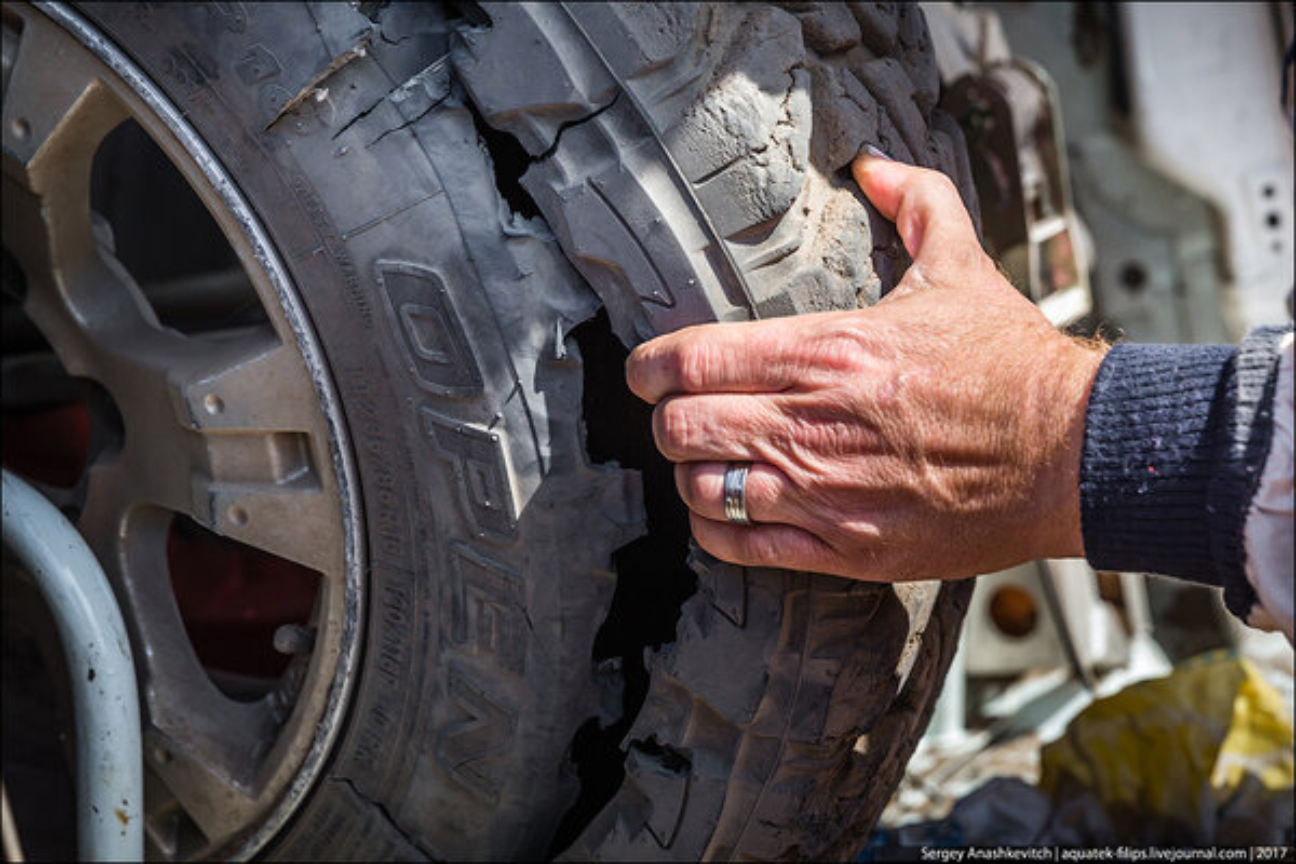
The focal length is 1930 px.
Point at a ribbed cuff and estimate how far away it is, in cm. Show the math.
Position in the image: (1178, 459)
Edges: (1156, 571), (1199, 346)
Span in pixels = √((1199 − 1156)² + (571 − 346)²) = 229 px
Real span ≈ 7.8 cm
Depth = focal length × real span / span in pixels = 1930 × 7.8 / 229 = 65.7 cm
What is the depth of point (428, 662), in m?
0.753
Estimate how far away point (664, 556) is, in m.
0.737
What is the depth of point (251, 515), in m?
0.755
